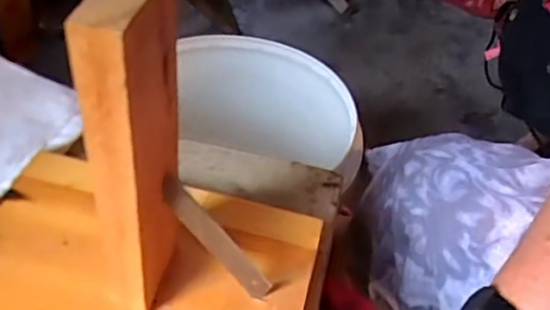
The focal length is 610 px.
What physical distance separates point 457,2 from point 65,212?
1.229 metres

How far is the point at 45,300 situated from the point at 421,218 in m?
0.287

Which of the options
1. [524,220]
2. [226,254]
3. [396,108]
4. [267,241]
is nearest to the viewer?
[226,254]

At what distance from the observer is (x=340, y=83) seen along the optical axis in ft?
2.272

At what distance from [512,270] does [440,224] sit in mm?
121

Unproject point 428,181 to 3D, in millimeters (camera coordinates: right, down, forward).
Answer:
(124, 22, 491)

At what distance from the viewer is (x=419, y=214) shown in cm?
49.1

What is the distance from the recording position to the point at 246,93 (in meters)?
0.821

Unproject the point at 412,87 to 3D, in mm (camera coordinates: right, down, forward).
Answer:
(285, -139, 1254)

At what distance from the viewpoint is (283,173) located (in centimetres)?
47.4

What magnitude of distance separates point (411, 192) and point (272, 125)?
1.243 feet

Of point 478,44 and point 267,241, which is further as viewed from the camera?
point 478,44

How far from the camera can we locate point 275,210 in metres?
0.413

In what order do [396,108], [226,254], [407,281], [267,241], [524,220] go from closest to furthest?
[226,254], [267,241], [524,220], [407,281], [396,108]

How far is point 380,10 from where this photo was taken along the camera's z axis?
1431 millimetres

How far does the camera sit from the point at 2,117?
1.544ft

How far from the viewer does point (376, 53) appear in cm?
134.5

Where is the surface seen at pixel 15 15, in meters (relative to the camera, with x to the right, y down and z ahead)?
(-0.522, -0.279, 1.235)

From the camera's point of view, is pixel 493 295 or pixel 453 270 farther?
pixel 453 270

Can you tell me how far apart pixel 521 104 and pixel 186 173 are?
499 mm

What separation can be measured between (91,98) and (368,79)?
3.521ft

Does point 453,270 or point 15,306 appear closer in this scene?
point 15,306

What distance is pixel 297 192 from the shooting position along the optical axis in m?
0.463
